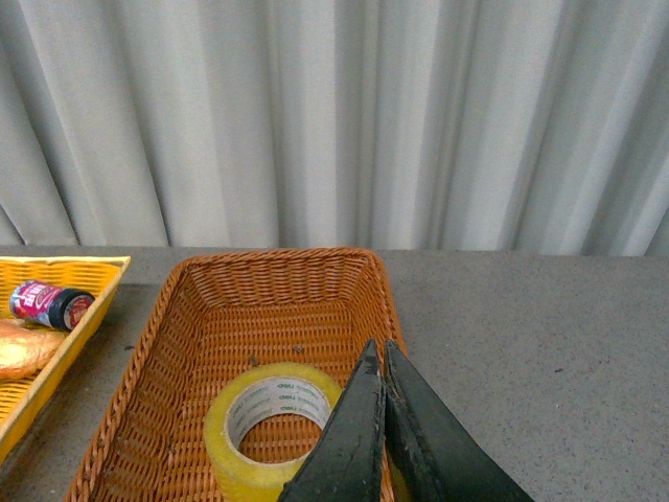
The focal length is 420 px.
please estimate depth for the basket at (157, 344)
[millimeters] Looks like 389 mm.
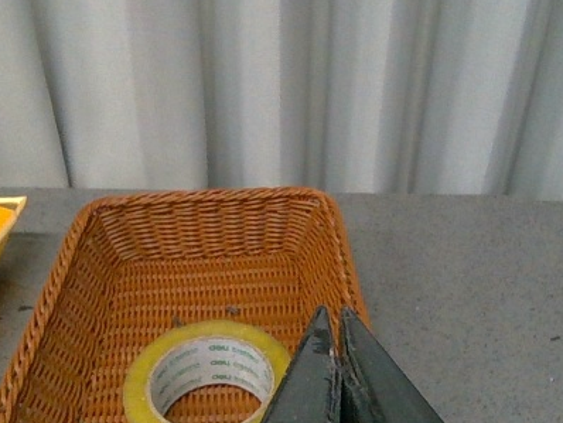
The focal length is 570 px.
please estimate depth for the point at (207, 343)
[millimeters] Looks like 393 mm.
